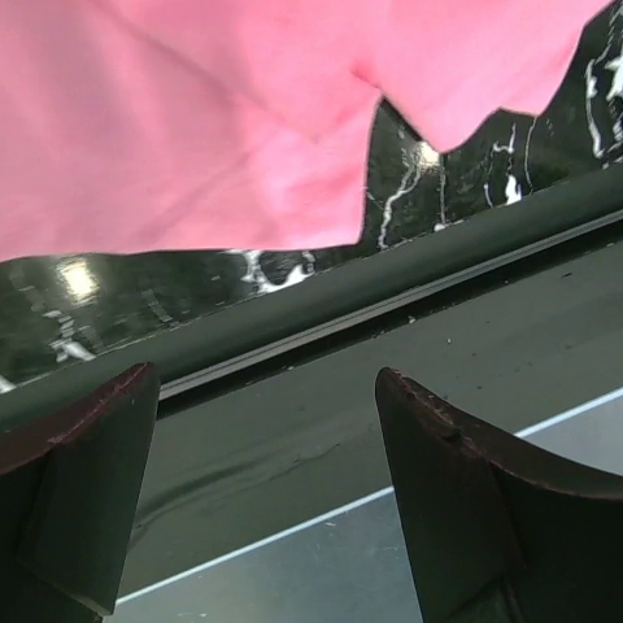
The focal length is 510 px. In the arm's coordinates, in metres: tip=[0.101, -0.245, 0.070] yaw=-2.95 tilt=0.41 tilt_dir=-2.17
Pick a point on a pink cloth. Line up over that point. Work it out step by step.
Pink cloth: pixel (27, 126)
Going straight down, the gripper lands at: (221, 279)
Offset right in the picture ≈ -0.056 m
Offset up in the picture ≈ 0.062 m
Picture right, in the arm's axes = (cos(yaw), sin(yaw)) = (cos(-2.95), sin(-2.95)) = (-0.982, -0.190)
Picture up, in the arm's axes = (-sin(yaw), cos(yaw)) = (0.190, -0.982)
Move = offset right × picture right + offset up × picture up = -0.056 × (-0.982, -0.190) + 0.062 × (0.190, -0.982) = (0.067, -0.050) m
New position = tip + move = (0.101, -0.245) + (0.067, -0.050) = (0.168, -0.295) m
Length of the move = √(0.067² + (-0.050)²) = 0.084 m
Lined up before the move (within 0.02 m)? 0.084 ≥ 0.02, so no
